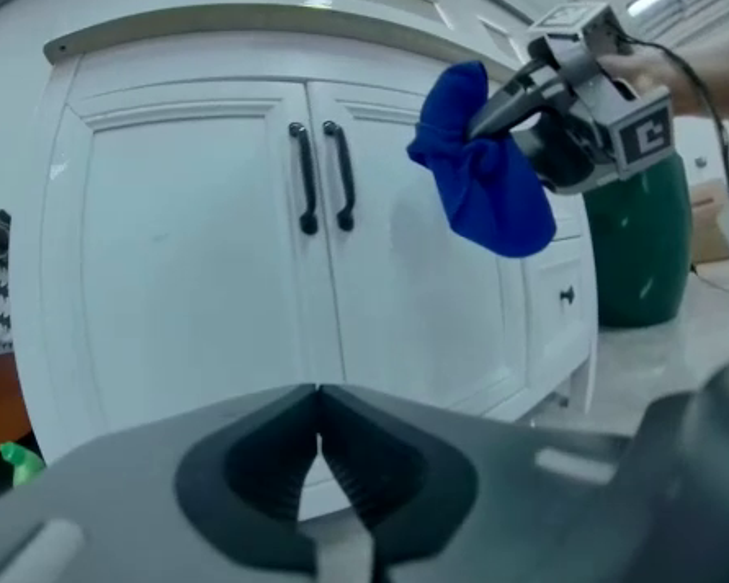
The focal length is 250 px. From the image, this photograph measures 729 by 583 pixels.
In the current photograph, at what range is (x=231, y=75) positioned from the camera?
0.181 meters

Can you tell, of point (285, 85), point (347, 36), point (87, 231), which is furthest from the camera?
point (347, 36)

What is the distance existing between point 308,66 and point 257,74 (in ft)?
0.211

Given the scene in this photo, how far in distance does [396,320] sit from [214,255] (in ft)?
0.619

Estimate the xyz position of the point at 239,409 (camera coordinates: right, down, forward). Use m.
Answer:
(-0.042, 0.043, 0.076)

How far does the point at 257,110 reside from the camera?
7.77 inches

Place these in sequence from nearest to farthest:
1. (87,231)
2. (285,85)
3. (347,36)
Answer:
(87,231) → (285,85) → (347,36)

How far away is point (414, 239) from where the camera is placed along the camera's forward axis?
0.892 ft

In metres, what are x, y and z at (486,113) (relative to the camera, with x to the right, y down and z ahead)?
(0.118, -0.155, 0.187)

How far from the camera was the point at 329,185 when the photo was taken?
0.229 meters

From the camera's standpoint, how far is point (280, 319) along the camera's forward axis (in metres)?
0.211

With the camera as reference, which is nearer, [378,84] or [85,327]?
[85,327]

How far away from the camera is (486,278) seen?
12.61 inches

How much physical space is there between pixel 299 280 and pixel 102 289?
0.606 feet

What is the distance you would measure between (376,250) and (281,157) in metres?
0.135

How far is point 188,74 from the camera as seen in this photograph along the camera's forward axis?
16.0cm

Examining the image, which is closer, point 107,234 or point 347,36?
point 107,234

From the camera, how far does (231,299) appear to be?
7.61 inches

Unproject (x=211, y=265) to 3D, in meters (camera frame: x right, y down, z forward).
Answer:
(-0.131, -0.021, 0.185)

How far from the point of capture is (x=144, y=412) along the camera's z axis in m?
0.158

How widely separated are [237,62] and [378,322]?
331mm

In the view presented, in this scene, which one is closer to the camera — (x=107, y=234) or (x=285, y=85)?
(x=107, y=234)

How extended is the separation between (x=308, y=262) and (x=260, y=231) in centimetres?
5.3
